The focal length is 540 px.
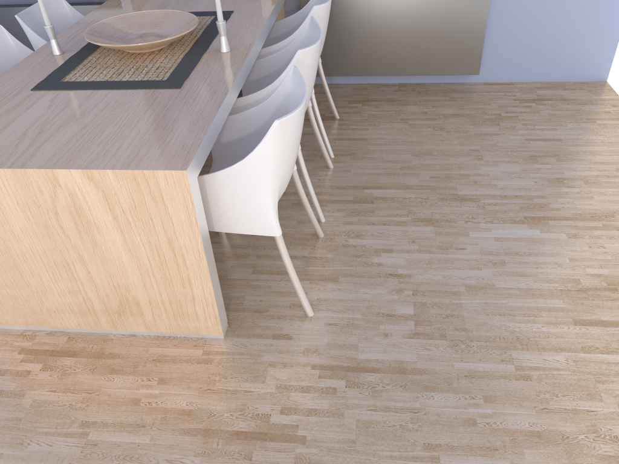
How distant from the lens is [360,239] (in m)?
2.38

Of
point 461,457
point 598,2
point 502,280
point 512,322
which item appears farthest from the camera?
point 598,2

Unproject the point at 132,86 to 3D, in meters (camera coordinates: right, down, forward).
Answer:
(-0.67, -0.55, 2.03)

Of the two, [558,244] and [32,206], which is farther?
[558,244]

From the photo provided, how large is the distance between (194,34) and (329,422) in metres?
1.83

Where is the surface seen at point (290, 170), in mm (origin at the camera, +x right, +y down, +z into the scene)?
(-65, -209, 1824)

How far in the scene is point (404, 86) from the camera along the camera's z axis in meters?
3.66

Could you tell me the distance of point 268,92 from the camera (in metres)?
2.16

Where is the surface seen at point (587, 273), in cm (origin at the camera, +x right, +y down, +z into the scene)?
(111, 16, 213)

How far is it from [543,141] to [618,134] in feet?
1.41

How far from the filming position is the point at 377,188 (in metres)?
2.69

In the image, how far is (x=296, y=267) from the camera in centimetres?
225

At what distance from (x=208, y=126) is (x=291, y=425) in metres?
0.98

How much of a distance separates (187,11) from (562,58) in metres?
2.39

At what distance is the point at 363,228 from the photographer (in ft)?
8.00

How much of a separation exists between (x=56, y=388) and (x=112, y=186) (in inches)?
30.0

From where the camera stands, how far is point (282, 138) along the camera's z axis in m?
1.65

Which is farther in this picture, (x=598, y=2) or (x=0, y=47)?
(x=598, y=2)

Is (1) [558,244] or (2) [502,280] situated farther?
(1) [558,244]

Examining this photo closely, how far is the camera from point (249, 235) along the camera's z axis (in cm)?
244

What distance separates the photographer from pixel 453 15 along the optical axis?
10.9ft

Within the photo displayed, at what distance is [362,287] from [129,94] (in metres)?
1.15

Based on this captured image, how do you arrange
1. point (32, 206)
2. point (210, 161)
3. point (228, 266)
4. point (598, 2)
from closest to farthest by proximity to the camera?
point (32, 206)
point (228, 266)
point (210, 161)
point (598, 2)
